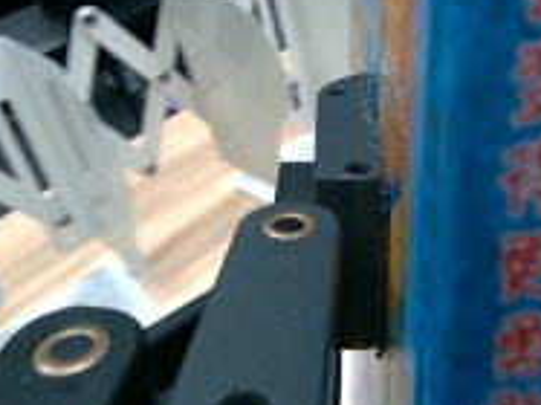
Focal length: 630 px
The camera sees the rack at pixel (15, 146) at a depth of 0.376 meters.
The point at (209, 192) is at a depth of 0.466 meters.
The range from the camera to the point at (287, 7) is 0.428 meters.
